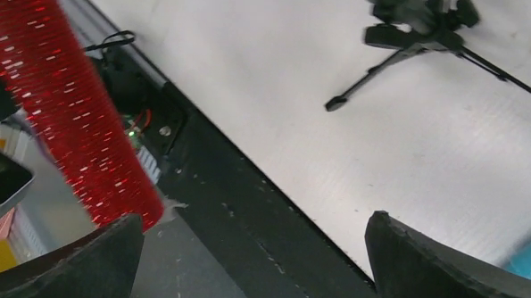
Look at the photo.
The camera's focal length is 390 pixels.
How far in the gripper's pointing direction does the tripod stand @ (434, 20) lie beyond the fingertips (centimeters)?
Answer: About 15.3 cm
Is the tripod stand left or right of the robot hand?
Answer: Right
